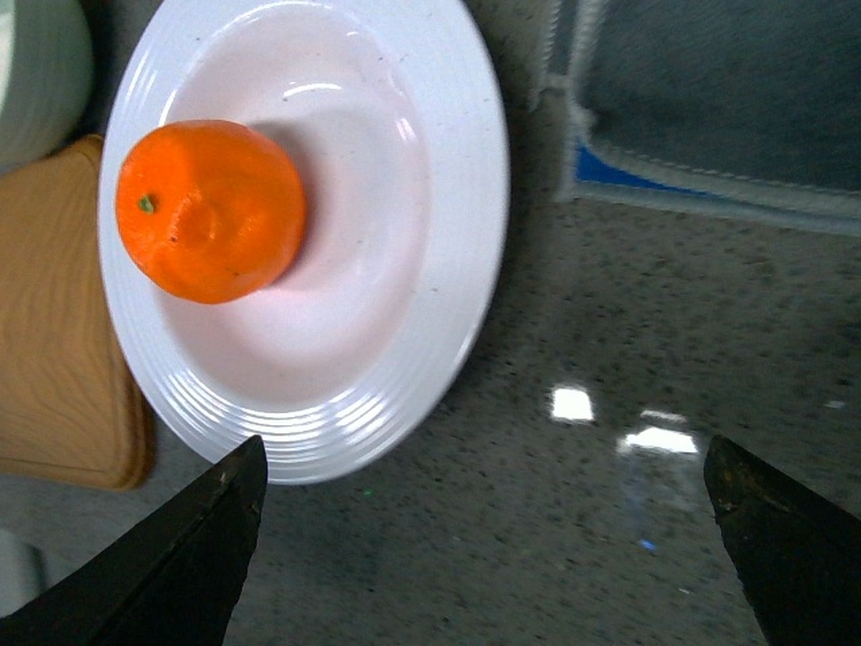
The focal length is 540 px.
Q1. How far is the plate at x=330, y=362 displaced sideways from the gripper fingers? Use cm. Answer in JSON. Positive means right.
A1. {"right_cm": -5.0}

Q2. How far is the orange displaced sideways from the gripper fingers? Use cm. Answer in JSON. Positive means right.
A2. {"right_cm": -9.0}

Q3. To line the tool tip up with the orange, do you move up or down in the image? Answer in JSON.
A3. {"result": "up"}

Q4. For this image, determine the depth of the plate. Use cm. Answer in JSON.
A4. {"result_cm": 22.3}

